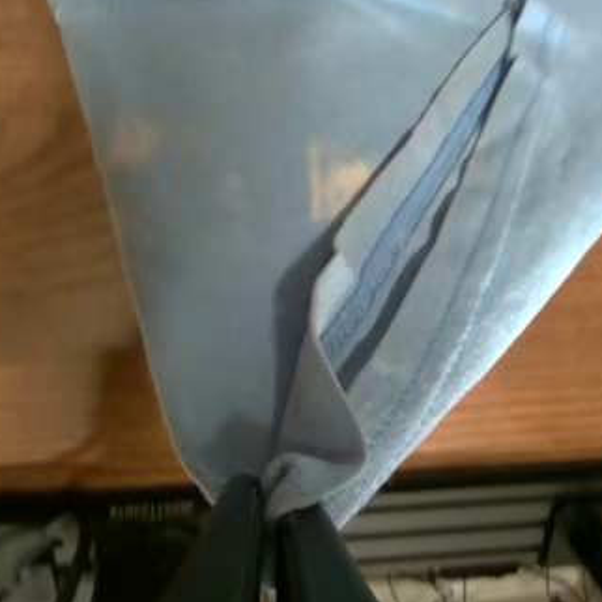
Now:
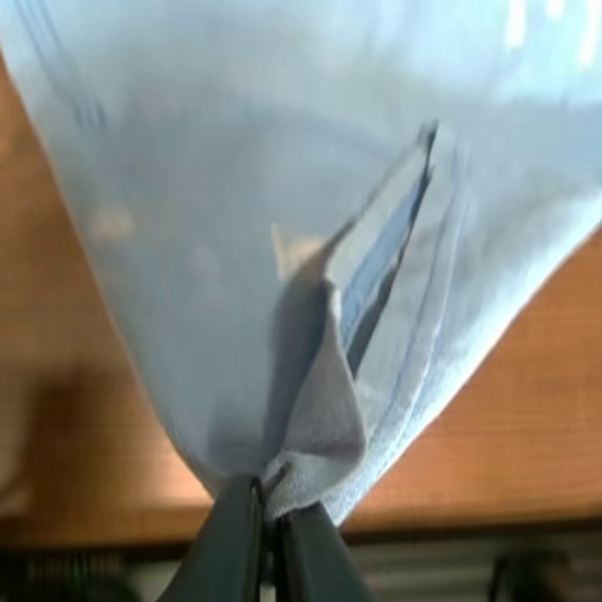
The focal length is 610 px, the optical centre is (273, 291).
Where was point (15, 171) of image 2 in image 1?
[64, 149]
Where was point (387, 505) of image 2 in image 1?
[445, 448]
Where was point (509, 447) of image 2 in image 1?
[571, 392]
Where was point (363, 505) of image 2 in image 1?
[421, 448]
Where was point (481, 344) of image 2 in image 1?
[543, 294]
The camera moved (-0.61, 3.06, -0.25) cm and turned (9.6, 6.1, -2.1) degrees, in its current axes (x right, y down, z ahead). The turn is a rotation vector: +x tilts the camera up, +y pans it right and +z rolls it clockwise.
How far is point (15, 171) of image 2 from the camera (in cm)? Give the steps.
Same point in image 1: (64, 149)
Lens distortion: small
Without the rotation = (64, 149) rotated by (-9.6, -6.1, 2.1) degrees = (-1, 241)
Shift in y = 241 - 171 = 70 px
Pixels from centre = 241 - 291 = -50 px
Depth = (focal length * move down - pixels from centre * move ahead) / shift = (610 * 3.06 - (-50) * (-0.25)) / 70 = (1866.6 - 12.5) / 70 = 1854.1 / 70 = 26.5 cm
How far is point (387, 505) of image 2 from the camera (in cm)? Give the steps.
Same point in image 1: (445, 448)
Lens distortion: small
Without the rotation = (445, 448) rotated by (-9.6, -6.1, 2.1) degrees = (377, 563)
Shift in y = 563 - 505 = 58 px
Pixels from centre = 563 - 291 = 272 px
Depth = (focal length * move down - pixels from centre * move ahead) / shift = (610 * 3.06 - 272 * (-0.25)) / 58 = (1866.6 - (-68)) / 58 = 1934.6 / 58 = 33.4 cm
